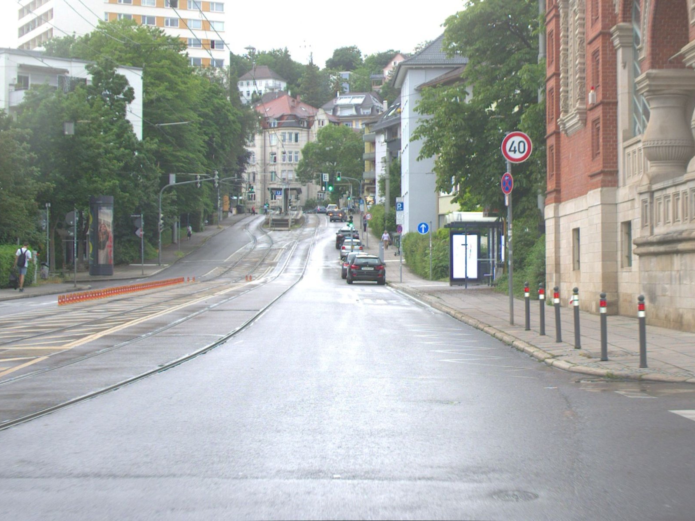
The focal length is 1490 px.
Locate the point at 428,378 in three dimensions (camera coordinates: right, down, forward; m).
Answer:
(0.88, 1.28, 16.26)

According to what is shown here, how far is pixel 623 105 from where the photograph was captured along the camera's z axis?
102 feet

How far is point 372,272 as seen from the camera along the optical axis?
235 ft

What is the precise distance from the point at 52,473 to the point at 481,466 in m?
2.75

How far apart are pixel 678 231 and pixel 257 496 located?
705 inches

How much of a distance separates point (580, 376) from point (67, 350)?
7.39m

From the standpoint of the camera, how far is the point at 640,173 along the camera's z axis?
30461 mm

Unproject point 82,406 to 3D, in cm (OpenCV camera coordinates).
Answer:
(-236, 129, 1333)

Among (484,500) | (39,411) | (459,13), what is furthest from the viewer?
(459,13)

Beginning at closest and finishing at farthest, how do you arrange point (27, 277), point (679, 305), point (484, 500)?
point (484, 500) < point (679, 305) < point (27, 277)

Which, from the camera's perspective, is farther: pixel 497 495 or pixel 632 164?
pixel 632 164

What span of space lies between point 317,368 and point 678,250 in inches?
384

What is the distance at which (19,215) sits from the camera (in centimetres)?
6663

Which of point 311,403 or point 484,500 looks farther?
point 311,403

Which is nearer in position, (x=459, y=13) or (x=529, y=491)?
(x=529, y=491)

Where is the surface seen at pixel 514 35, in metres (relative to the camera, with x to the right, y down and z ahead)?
(5.58, -7.43, 49.48)

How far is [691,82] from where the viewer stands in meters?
26.3

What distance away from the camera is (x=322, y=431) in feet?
36.4

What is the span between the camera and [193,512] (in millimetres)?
7877

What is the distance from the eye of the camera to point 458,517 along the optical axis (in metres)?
7.88

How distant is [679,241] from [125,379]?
1186cm

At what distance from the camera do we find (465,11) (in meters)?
50.3

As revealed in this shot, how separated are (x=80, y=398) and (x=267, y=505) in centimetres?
629
